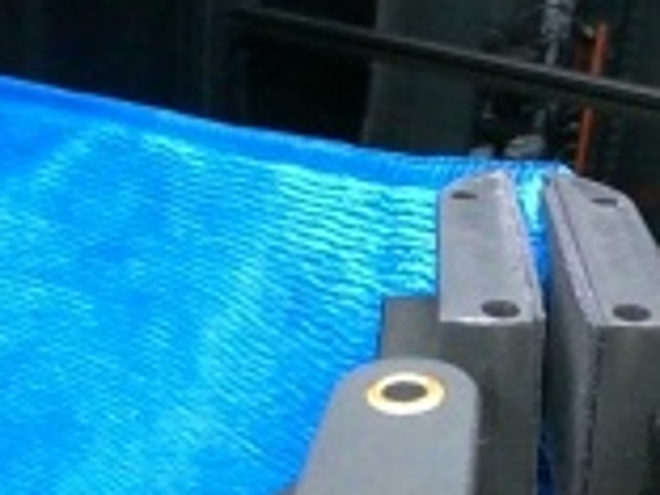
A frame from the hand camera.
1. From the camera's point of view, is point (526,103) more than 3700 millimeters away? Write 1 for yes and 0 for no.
0
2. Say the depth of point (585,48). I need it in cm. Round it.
approx. 204 centimeters
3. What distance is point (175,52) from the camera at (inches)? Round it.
approx. 64 inches
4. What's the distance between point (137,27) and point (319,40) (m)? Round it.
approx. 0.34 meters
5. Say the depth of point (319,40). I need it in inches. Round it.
approx. 56 inches
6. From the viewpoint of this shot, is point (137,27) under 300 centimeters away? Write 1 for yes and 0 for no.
1
